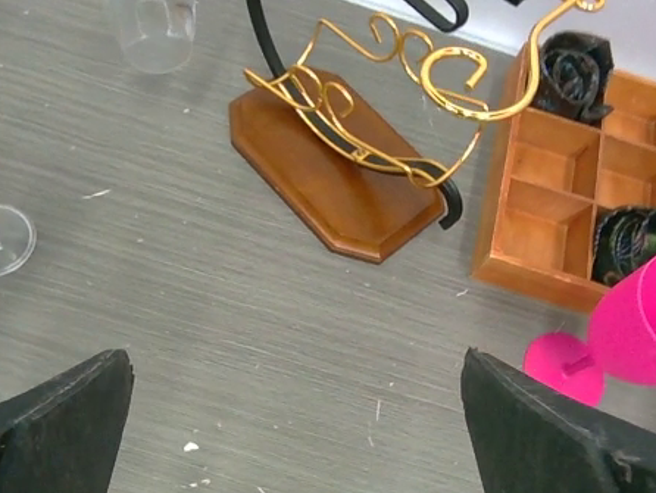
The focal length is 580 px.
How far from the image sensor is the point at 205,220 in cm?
52.2

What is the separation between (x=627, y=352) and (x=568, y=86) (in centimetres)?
30.7

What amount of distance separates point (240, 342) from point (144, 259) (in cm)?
11.1

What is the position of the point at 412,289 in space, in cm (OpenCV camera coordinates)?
(7.6, 3.9, 52.5)

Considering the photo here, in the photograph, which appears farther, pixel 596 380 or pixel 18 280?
pixel 596 380

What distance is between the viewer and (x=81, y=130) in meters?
0.543

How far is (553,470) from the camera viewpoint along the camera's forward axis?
98 millimetres

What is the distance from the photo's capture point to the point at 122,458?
420 mm

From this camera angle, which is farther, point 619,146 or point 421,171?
point 619,146

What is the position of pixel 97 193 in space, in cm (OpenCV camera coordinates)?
(-20.8, -4.8, 51.7)

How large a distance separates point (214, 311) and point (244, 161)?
155mm

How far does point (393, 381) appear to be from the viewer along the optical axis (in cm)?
48.3

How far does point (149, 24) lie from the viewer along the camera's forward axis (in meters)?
0.454

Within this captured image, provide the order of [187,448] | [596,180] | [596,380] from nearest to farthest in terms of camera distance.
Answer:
[187,448], [596,380], [596,180]

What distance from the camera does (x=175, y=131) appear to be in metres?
0.559

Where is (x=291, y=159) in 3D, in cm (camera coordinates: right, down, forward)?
(-3.4, -8.0, 54.9)

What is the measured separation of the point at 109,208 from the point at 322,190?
193 mm

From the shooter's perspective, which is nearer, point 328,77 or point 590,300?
point 590,300

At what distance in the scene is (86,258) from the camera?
0.487 m

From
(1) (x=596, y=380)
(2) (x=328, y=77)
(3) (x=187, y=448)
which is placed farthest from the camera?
(2) (x=328, y=77)

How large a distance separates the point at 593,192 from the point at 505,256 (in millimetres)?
125

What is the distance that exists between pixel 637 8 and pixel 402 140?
28.5cm

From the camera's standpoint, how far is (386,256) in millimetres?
527
